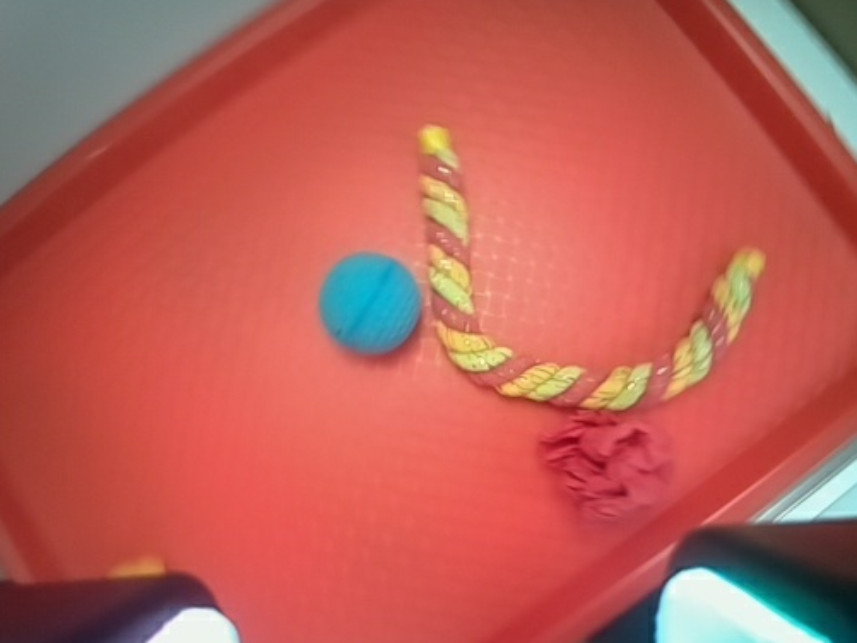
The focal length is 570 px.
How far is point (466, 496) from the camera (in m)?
0.239
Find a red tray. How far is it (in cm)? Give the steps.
Pixel: (147, 399)
Edges: (204, 57), (612, 615)
Size in pixels = sqrt((612 - 204)**2 + (615 - 57)**2) = 691 px
Physical size ~ 29.3 cm
Depth = focal length * physical size / size in pixels = 570 * 29.3 / 691 = 24.2 cm
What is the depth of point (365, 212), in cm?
24.5
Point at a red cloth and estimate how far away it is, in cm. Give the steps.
Pixel: (614, 467)
Edges: (578, 414), (645, 511)
Size in pixels = sqrt((645 - 578)**2 + (511 - 414)**2) = 118 px
Physical size ~ 4.4 cm
Depth = focal length * physical size / size in pixels = 570 * 4.4 / 118 = 21.3 cm
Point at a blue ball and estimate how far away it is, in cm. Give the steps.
Pixel: (372, 298)
Edges: (370, 253), (370, 354)
Size in pixels = 354 - 253 = 101 px
Physical size ~ 3.8 cm
Depth = focal length * physical size / size in pixels = 570 * 3.8 / 101 = 21.4 cm
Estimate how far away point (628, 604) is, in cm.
22.3
